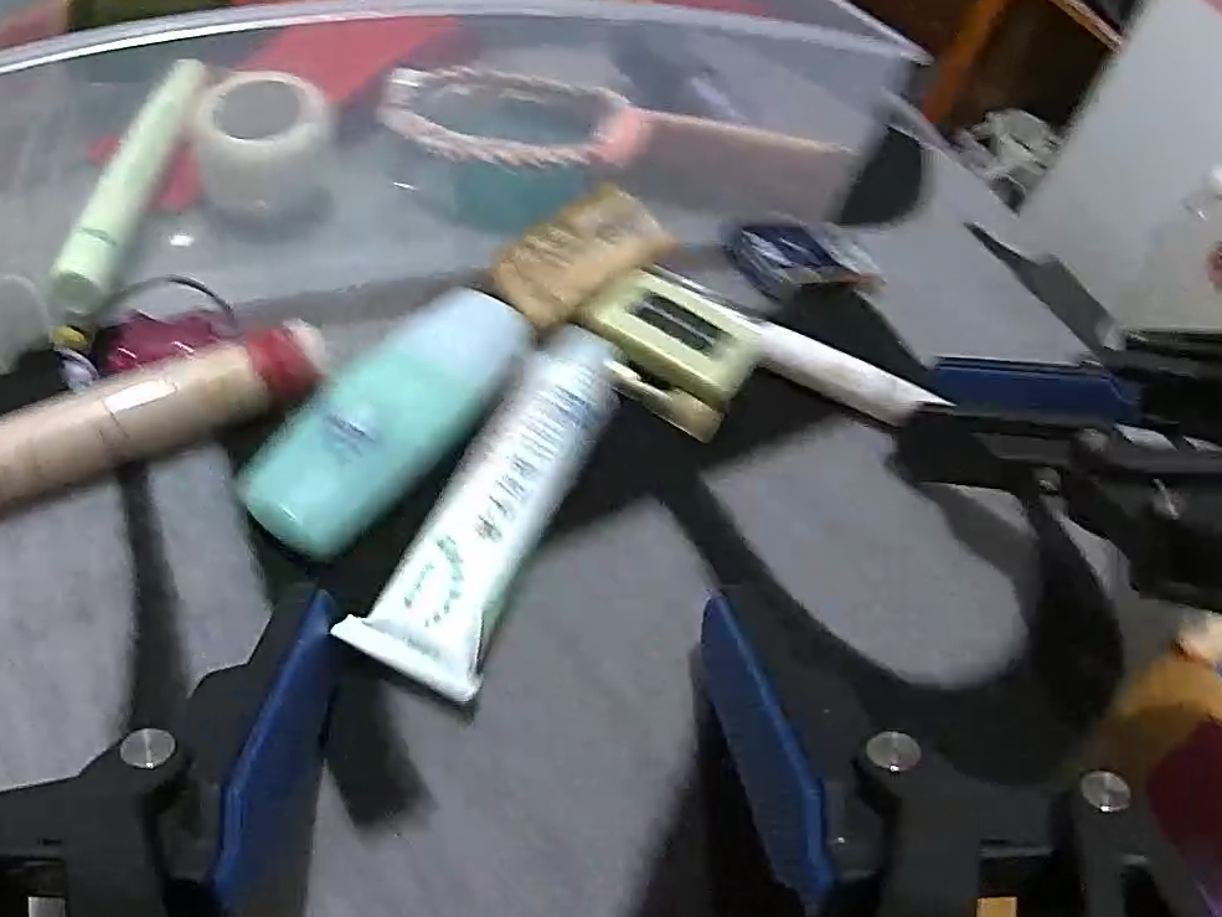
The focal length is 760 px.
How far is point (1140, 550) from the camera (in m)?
0.104
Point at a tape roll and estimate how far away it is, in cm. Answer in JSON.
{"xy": [264, 135], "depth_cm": 14.4}
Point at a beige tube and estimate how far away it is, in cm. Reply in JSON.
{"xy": [127, 421], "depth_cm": 13.4}
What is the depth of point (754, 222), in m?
0.221
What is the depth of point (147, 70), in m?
0.121
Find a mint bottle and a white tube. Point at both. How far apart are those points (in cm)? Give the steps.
Mint bottle: pixel (388, 415), depth ~ 14.2 cm
White tube: pixel (500, 511), depth ~ 13.3 cm
Difference across the image ~ 2.7 cm
Depth difference = 14.2 - 13.3 = 0.9 cm
Straight-line distance = sqrt(difference across the image**2 + depth difference**2) = sqrt(2.7**2 + 0.9**2) = 2.8 cm
